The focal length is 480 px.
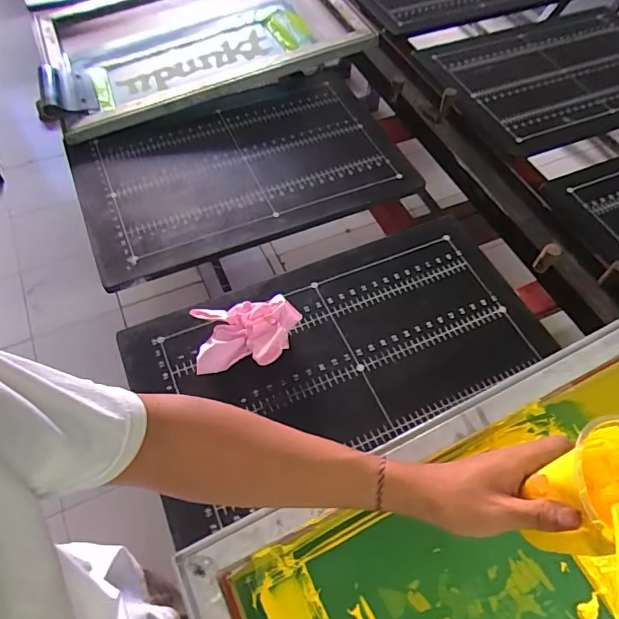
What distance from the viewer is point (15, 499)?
0.299 m

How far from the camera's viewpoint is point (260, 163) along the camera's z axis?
945 millimetres

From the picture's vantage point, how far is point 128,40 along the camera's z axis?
113.1cm

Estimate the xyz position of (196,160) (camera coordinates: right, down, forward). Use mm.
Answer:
(-222, -293, 953)

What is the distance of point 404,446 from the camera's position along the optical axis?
1.733 feet

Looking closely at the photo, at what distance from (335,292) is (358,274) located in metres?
0.050

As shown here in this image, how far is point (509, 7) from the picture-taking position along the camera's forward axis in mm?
1139

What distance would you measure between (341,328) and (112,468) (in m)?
0.428

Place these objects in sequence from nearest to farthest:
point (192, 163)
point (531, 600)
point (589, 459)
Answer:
point (589, 459) < point (531, 600) < point (192, 163)

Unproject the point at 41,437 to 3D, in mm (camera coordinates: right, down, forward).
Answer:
(-168, 80, 304)

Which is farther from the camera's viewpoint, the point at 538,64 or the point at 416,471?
the point at 538,64

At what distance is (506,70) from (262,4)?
57.1 cm

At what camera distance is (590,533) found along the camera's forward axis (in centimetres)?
34.6

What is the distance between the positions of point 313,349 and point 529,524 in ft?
1.316

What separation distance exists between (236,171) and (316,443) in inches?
25.81

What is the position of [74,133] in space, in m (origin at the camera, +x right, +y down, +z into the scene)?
(-0.465, -0.348, 0.957)

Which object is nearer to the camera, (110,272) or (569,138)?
(110,272)

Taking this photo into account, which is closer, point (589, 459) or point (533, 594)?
point (589, 459)

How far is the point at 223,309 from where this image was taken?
73.2cm

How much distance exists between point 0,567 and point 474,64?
115.6cm

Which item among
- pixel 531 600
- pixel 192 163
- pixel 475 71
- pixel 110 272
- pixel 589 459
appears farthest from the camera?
pixel 475 71

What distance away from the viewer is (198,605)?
46.8 cm

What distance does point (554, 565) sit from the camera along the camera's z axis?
480 millimetres
